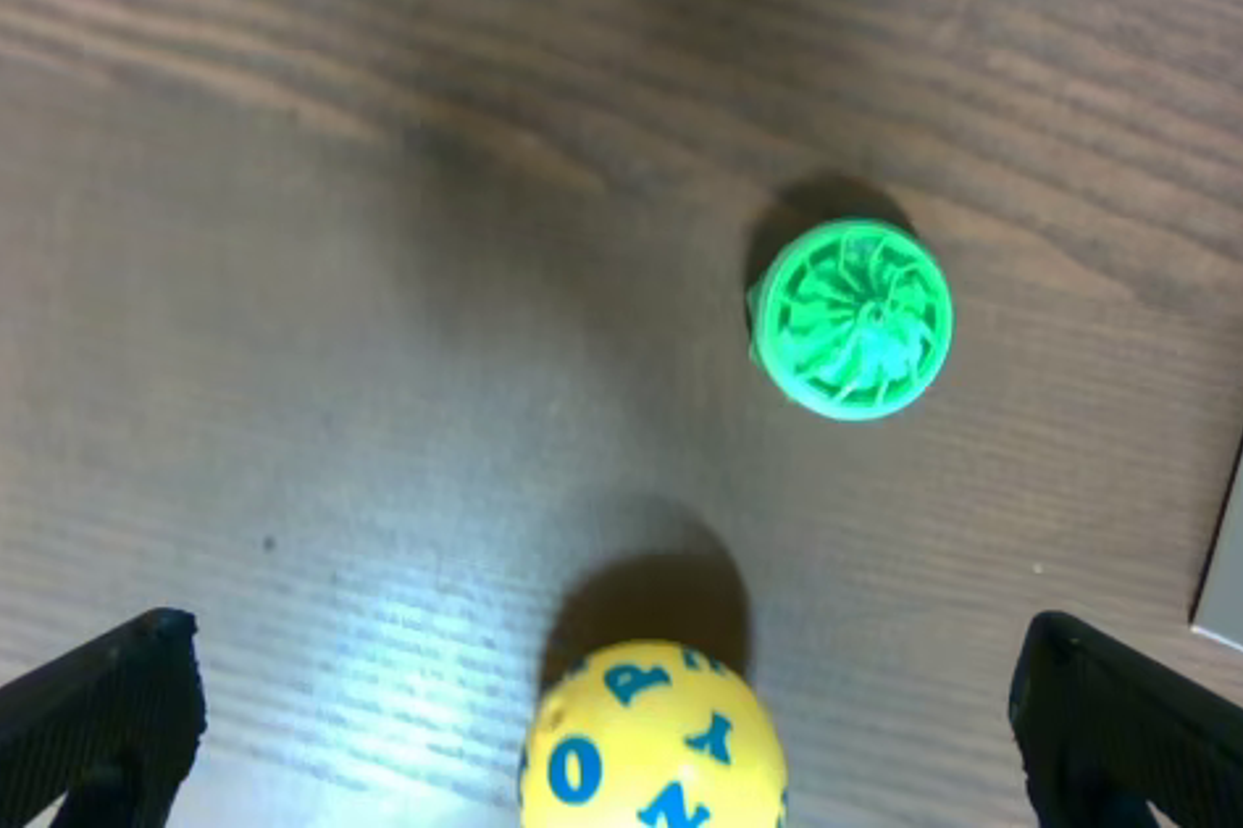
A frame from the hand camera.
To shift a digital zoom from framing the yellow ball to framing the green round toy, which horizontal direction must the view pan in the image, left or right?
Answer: right
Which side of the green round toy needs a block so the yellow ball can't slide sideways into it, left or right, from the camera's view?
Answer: left
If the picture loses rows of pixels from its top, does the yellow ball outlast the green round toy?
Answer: yes
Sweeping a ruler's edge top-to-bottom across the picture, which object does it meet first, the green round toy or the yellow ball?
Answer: the green round toy
